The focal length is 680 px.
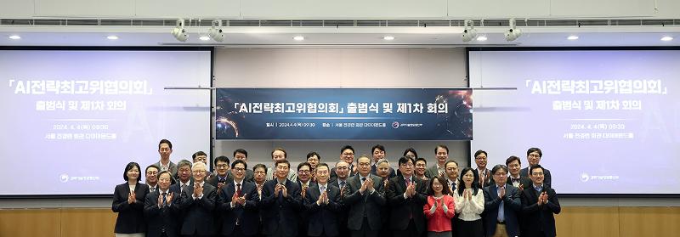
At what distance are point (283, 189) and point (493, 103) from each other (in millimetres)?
3555

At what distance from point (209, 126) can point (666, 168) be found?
18.8 ft

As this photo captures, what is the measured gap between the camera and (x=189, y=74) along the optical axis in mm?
8484

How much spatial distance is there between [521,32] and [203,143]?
404cm

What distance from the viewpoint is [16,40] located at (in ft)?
26.4

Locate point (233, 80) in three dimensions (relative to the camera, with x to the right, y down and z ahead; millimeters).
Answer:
(-1353, -485, 8586)

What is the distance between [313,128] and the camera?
27.5ft

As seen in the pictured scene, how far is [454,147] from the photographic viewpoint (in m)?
8.62

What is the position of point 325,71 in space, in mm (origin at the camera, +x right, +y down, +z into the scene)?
(-179, -596, 8633)

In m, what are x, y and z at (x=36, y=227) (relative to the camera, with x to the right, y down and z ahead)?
(-3.71, 1.33, 8.28)

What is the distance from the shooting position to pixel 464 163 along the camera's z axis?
8602mm

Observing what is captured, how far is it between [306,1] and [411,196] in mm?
2723

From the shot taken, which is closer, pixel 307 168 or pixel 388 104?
pixel 307 168

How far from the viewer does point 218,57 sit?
861 centimetres

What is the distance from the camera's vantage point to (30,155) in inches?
329

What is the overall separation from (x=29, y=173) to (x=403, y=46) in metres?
4.91

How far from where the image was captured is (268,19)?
7613 millimetres

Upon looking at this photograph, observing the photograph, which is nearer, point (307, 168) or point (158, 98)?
point (307, 168)

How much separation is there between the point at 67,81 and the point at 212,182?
3.03m

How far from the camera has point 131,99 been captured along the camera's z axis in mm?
8445
